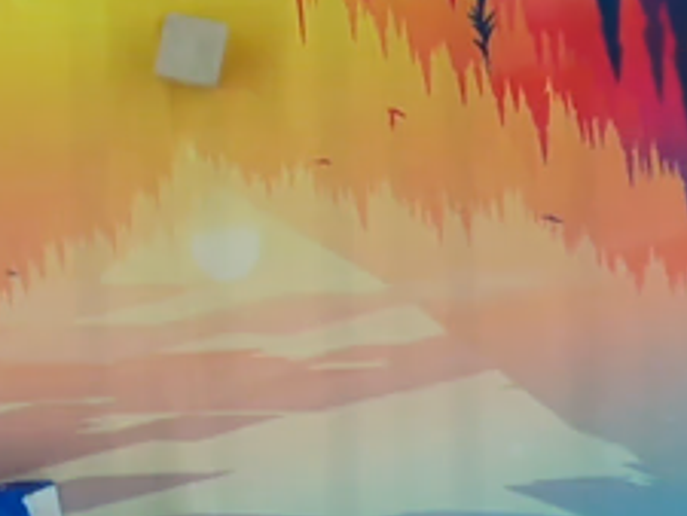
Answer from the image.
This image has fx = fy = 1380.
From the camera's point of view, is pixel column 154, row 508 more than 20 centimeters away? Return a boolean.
true

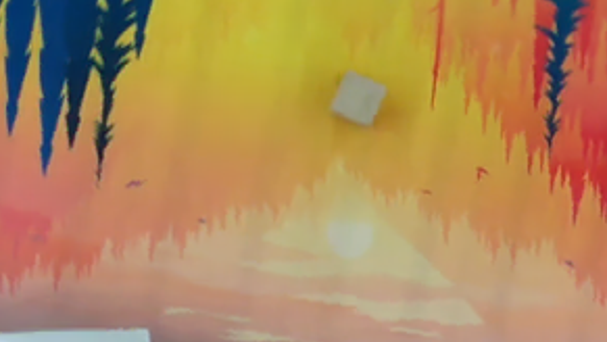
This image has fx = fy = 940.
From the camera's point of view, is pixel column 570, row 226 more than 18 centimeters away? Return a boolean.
true

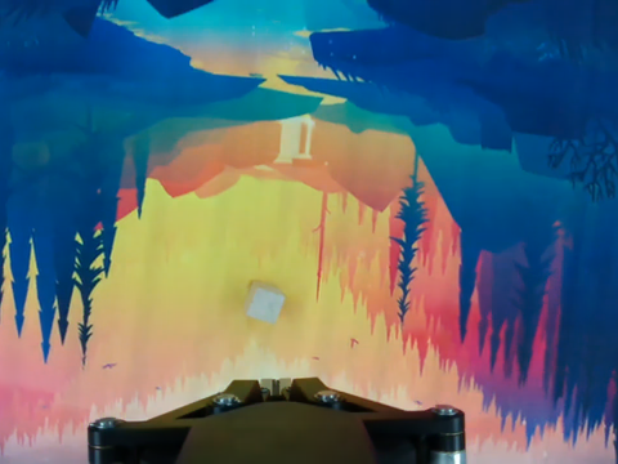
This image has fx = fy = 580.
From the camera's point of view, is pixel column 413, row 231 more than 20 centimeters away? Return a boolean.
true

